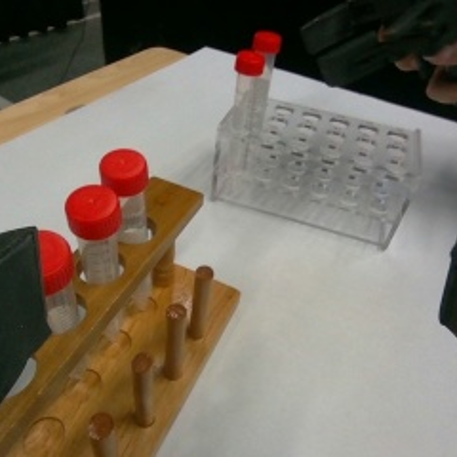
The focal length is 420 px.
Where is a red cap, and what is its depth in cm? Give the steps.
Location: (124, 166)
Opposite edges: (99, 172), (147, 172)
Size in pixels = 147 − 99 = 48 px
Real size ≈ 2.0 cm
Distance = focal length × real size ÷ size in pixels = 420 × 2.0 ÷ 48 = 17.5 cm
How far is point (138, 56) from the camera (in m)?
0.658
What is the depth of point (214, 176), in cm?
35.2
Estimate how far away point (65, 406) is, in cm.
21.4
